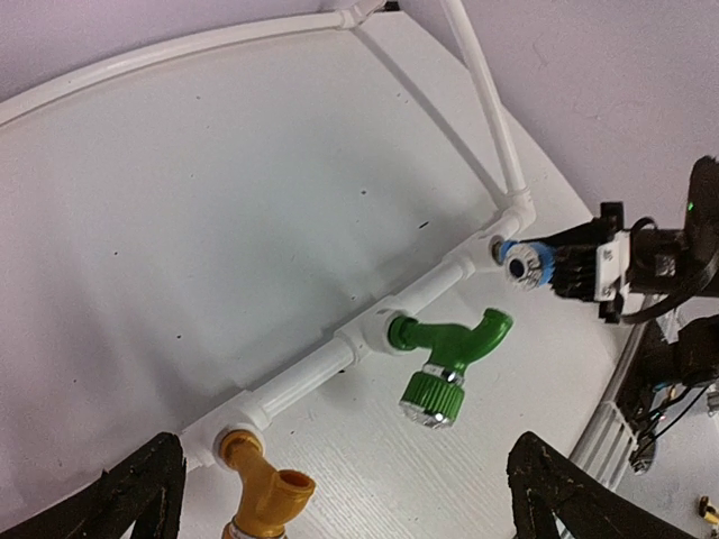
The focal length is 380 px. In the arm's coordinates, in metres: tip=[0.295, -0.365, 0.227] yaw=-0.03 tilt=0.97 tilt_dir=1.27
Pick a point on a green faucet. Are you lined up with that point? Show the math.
Green faucet: at (433, 398)
Going straight down, the gripper lands at: (251, 443)
Gap right in the picture ≈ 0.102 m
Gap up in the picture ≈ 0.032 m
Picture right, in the arm's axes = (cos(yaw), sin(yaw)) = (cos(-0.03), sin(-0.03)) = (1.000, -0.030)
Picture up, in the arm's axes = (-sin(yaw), cos(yaw)) = (0.030, 1.000)
Move = gap right × picture right + gap up × picture up = 0.102 × (1.000, -0.030) + 0.032 × (0.030, 1.000) = (0.103, 0.029) m
New position = tip + move = (0.295, -0.365) + (0.103, 0.029) = (0.398, -0.336) m
Length of the move = √(0.103² + 0.029²) = 0.107 m
Lined up (within 0.02 m)? 0.107 ≥ 0.02, so no
